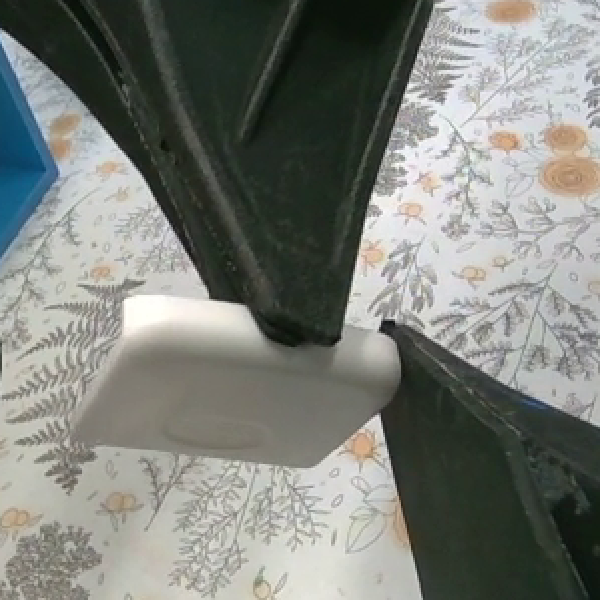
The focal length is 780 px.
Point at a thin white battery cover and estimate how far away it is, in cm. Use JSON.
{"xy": [240, 381], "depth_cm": 11.9}
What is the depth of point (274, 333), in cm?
11.6
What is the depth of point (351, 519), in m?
0.38
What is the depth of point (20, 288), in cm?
55.3
